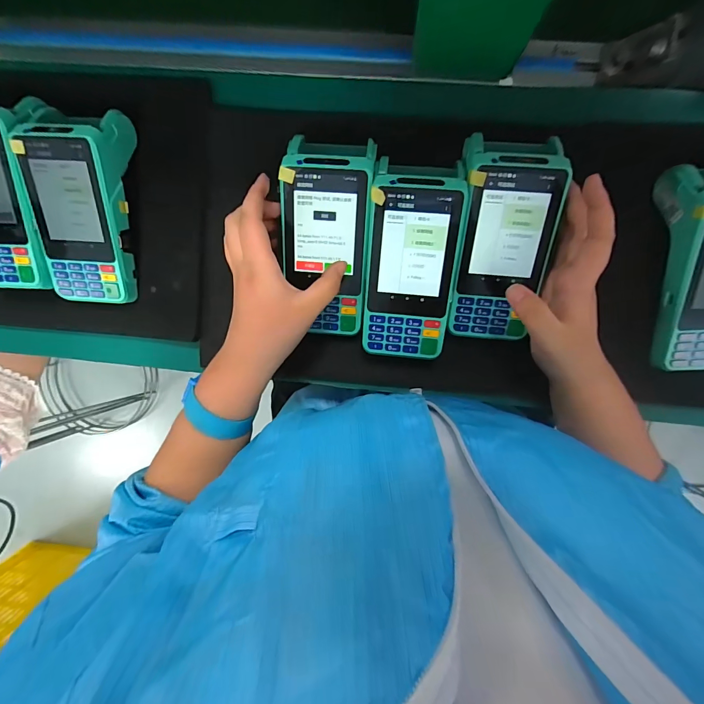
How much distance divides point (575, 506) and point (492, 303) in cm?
17.3

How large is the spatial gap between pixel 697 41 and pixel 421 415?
34.5 cm

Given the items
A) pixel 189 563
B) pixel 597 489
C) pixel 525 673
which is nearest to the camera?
pixel 525 673

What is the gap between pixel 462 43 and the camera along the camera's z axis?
1.055 ft

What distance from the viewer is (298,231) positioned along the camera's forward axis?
305 millimetres

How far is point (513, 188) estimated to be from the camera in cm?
28.0

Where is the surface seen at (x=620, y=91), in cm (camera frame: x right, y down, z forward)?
(25.0, -24.3, 33.3)

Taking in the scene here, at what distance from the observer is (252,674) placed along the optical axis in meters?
0.13

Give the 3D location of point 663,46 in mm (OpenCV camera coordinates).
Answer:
(254, -248, 291)

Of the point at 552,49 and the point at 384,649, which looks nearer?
the point at 384,649

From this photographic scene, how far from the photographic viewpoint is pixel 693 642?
0.15 meters

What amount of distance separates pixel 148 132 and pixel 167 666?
41.0cm

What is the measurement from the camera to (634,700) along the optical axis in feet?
0.41

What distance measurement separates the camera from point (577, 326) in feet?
0.88

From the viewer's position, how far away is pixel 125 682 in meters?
0.14

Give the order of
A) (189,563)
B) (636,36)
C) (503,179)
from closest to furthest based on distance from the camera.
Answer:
(189,563) < (503,179) < (636,36)

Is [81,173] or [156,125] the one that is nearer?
[81,173]

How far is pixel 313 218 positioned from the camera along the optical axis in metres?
0.30

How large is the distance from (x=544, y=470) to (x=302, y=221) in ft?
0.84

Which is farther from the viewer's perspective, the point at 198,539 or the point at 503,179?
the point at 503,179

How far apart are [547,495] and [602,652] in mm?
78

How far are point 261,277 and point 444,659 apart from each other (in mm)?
240

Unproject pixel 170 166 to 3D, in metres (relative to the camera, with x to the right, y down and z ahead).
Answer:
(-0.175, -0.179, 0.345)
